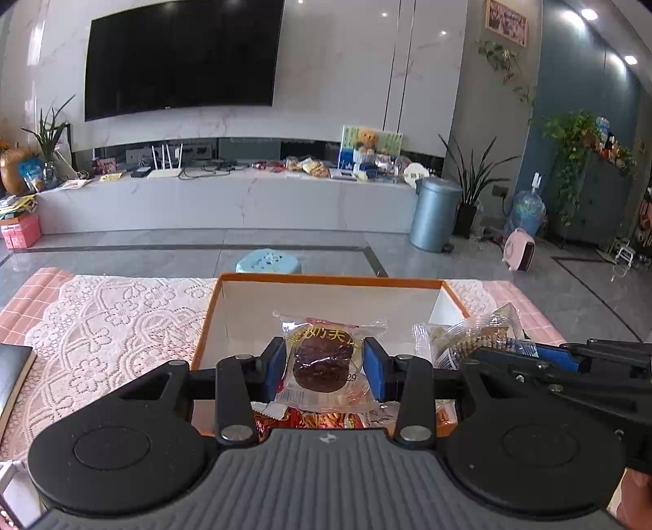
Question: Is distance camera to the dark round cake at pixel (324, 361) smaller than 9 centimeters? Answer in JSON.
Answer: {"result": false}

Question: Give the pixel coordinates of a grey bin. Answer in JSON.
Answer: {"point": [434, 214]}

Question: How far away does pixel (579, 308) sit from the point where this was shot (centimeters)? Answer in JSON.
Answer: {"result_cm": 130}

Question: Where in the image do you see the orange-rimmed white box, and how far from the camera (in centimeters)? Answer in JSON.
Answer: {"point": [326, 281], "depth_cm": 36}

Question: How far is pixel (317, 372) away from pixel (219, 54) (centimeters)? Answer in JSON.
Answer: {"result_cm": 170}

